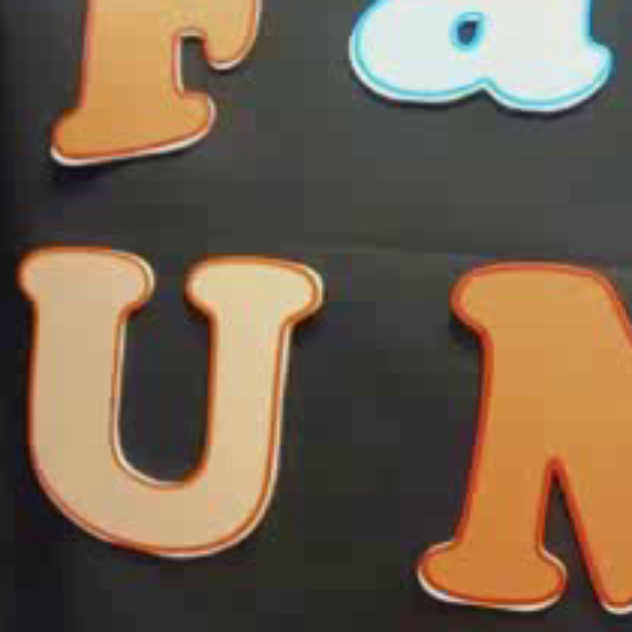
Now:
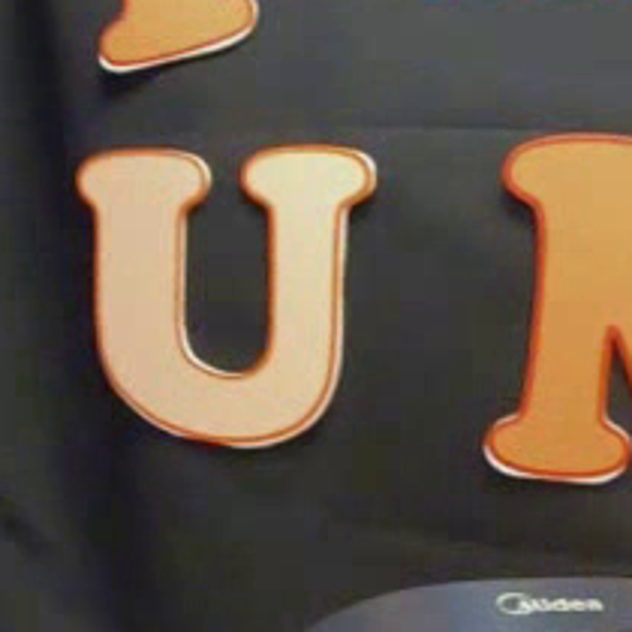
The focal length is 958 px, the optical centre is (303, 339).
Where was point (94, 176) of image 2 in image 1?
[36, 270]
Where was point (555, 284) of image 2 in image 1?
[498, 413]
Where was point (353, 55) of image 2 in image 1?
[308, 166]
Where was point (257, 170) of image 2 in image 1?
[202, 278]
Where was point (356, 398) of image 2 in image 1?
[289, 516]
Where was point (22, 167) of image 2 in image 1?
out of view
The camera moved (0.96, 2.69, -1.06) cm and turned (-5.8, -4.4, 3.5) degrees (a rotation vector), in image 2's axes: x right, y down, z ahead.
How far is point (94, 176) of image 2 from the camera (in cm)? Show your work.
Match in image 1: (36, 270)
Lens distortion: too large to triangulate
Estimated depth ≈ 92.6 cm
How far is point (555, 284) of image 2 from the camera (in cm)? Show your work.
Match in image 1: (498, 413)
Lens distortion: too large to triangulate
Estimated depth ≈ 74.9 cm
